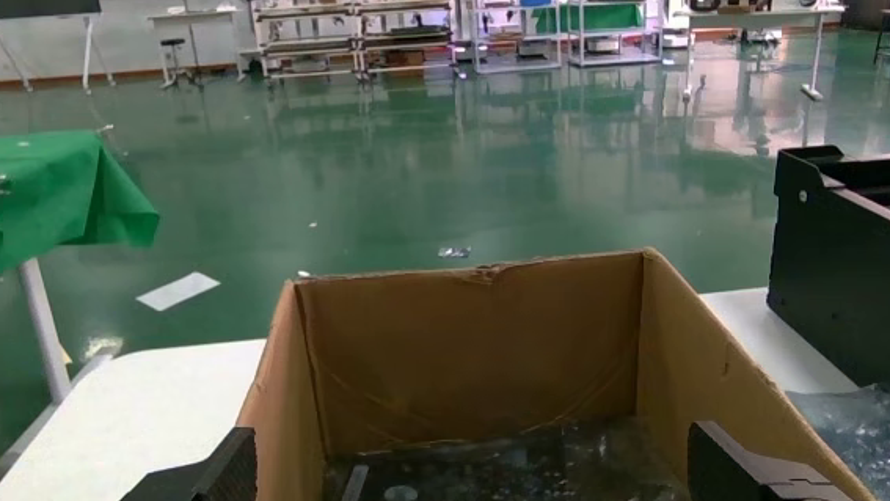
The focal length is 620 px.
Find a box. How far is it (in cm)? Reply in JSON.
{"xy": [380, 362], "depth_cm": 42.2}
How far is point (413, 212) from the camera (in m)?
3.083
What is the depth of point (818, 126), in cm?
400.4
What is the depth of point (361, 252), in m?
2.709
